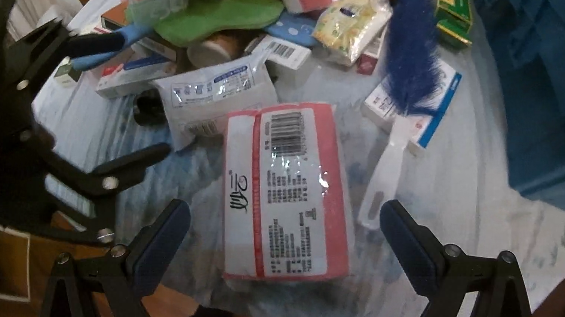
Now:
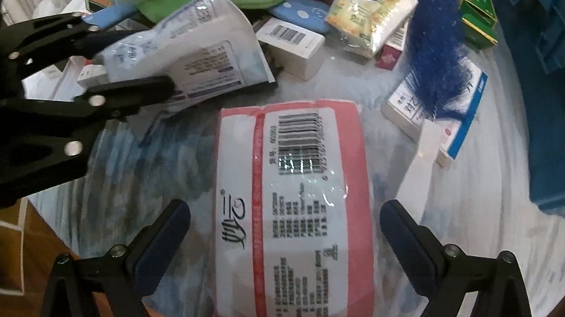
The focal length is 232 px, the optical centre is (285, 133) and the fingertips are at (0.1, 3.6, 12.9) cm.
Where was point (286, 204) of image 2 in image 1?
[277, 178]
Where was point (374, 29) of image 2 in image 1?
[352, 42]
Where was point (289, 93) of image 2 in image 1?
[284, 98]
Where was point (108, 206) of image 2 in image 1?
[128, 198]
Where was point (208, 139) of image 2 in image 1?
[217, 137]
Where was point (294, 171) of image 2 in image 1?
[283, 154]
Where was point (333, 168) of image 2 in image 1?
[311, 152]
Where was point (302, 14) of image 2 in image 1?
[292, 31]
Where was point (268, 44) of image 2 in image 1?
[264, 58]
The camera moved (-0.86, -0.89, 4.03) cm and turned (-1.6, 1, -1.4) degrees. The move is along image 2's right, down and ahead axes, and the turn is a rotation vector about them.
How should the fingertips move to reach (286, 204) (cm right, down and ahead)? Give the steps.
In image 1: (277, 178)
Lens distortion: small
With the camera's turn undone = (277, 178) rotated by (1.6, -1, 1.4) degrees = (272, 171)
Disparity in y = 171 - 204 = -33 px
Pixels from centre = 171 - 133 = 38 px
Depth = (focal length * move down - pixels from centre * move ahead) / disparity = (232 * (-0.89) - 38 * 4.03) / (-33) = (-206.48 - 153.14) / (-33) = -359.62 / (-33) = 10.9 cm
Right of the camera = (x - centre x) * depth / focal length = (286 - 285) * 10.9 / 232 = 0.0 cm
Down from the camera = (y - centre y) * depth / focal length = (204 - 133) * 10.9 / 232 = 3.3 cm
From the fingertips = (right, down, depth) - fingertips = (0.0, 3.3, 10.9) - (0.1, 3.6, 12.9) = (-0.1, -0.3, -2.0) cm
Would the fingertips close on that exact spot? yes
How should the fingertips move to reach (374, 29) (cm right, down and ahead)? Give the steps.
In image 1: (352, 42)
Lens distortion: too large to triangulate
Estimated depth ~ 16.0 cm
Right of the camera ~ 7.1 cm
Down from the camera ~ -8.3 cm
From the fingertips = (right, down, depth) - fingertips = (7.1, -8.3, 16.0) - (0.1, 3.6, 12.9) = (7.0, -11.9, 3.1) cm
Would the fingertips close on that exact spot? no
